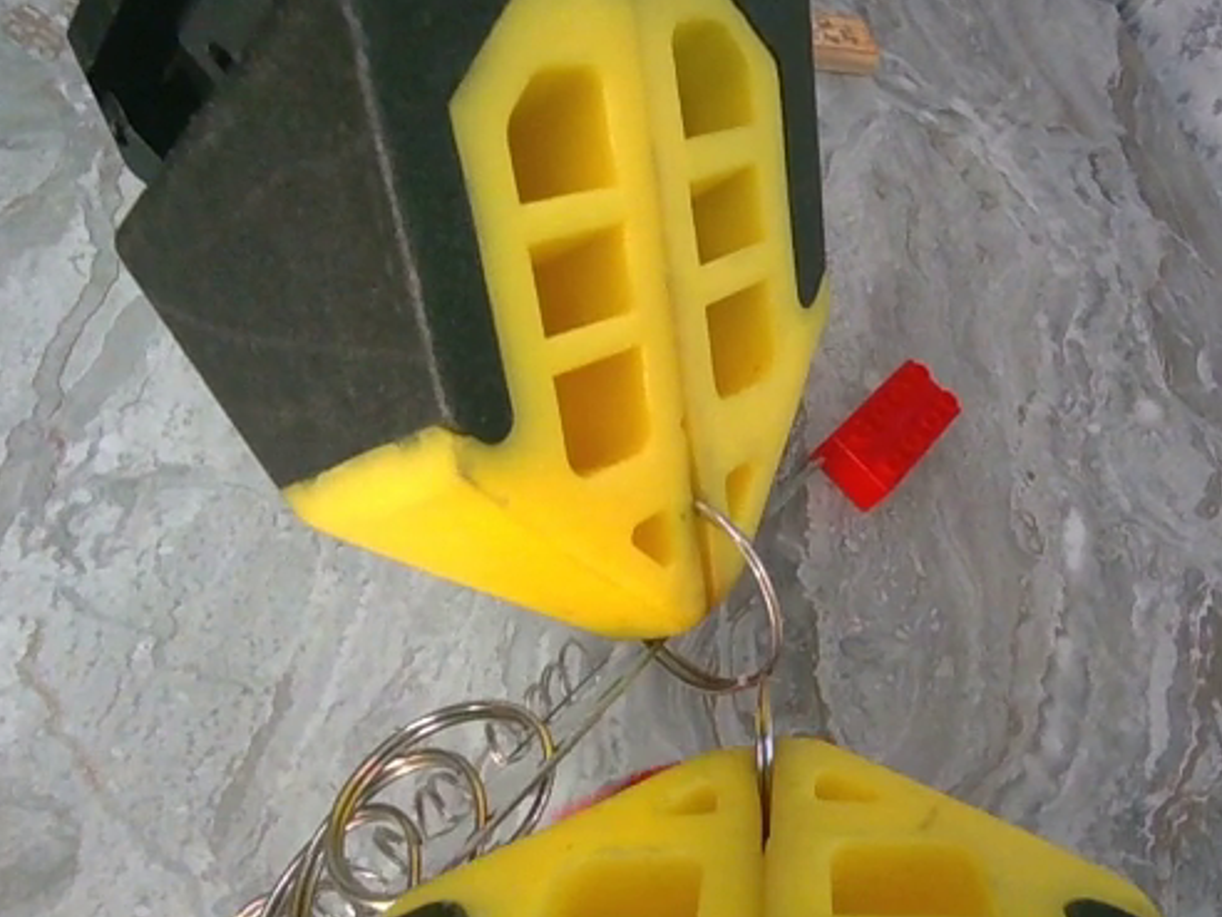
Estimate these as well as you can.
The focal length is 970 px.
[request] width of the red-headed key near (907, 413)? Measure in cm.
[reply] 3.0 cm
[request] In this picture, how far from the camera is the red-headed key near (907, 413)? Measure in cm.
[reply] 39.1 cm
